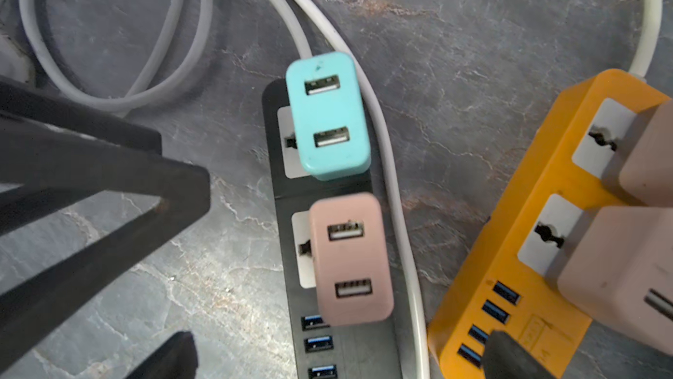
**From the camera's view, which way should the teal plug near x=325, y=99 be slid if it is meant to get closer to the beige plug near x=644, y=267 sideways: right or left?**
Right.

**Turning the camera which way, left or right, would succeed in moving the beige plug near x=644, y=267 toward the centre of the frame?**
Right.

